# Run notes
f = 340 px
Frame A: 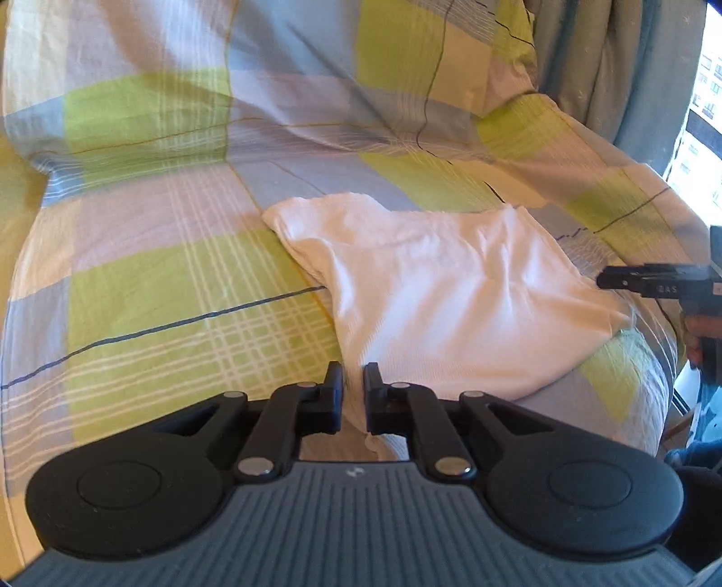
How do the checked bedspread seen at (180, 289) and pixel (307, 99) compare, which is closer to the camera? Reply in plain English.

From the camera's viewpoint, the closer of the checked bedspread seen at (180, 289) and pixel (307, 99) is the checked bedspread seen at (180, 289).

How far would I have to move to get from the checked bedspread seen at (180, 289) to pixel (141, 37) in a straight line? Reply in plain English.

Straight-line distance, the checked bedspread seen at (180, 289) to pixel (141, 37): 23 cm.

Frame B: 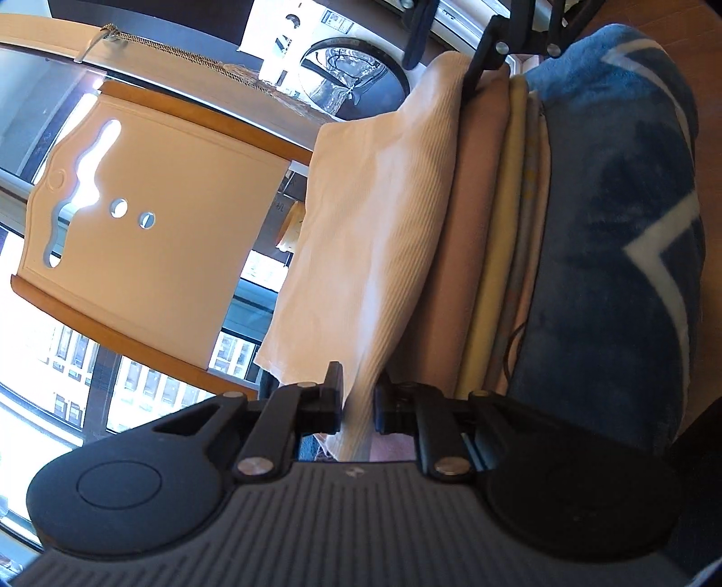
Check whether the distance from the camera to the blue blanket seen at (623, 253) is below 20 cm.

yes

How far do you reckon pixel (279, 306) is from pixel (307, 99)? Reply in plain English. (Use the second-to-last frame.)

The segment joining pixel (279, 306) and pixel (307, 99) has a length of 27 cm.

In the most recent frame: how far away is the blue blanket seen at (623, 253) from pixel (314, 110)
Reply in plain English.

The distance separating pixel (314, 110) and the blue blanket seen at (623, 253) is roughly 54 cm.

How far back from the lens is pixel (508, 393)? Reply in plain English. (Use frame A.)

Measured from the camera, pixel (508, 393) is 19 cm away.

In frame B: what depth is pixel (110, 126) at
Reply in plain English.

Pixel (110, 126) has a depth from the camera of 36 cm.

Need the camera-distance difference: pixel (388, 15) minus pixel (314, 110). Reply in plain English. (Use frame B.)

With pixel (314, 110) set to zero depth, pixel (388, 15) sits at 42 cm.

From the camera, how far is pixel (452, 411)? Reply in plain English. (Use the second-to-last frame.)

Pixel (452, 411) lies at roughly 9 cm from the camera.

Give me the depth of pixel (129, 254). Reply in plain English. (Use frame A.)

Along the camera's viewing axis, pixel (129, 254) is 21 cm out.

